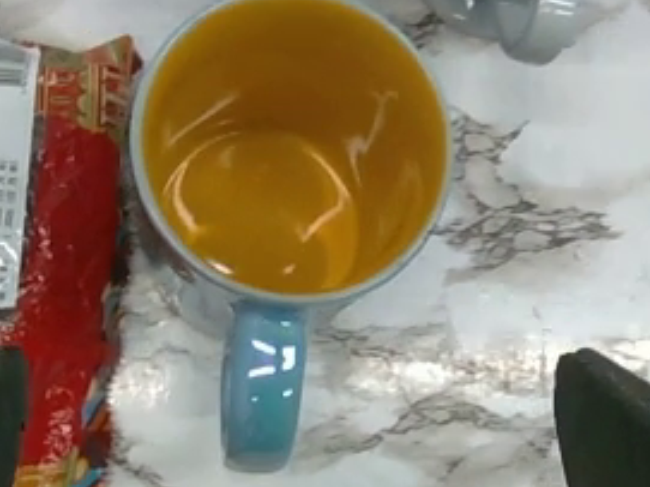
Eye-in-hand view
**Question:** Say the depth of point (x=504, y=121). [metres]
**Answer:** 0.379 m from the camera.

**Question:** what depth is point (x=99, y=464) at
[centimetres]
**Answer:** It's about 32.0 cm away.

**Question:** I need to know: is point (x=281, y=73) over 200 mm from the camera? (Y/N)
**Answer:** Y

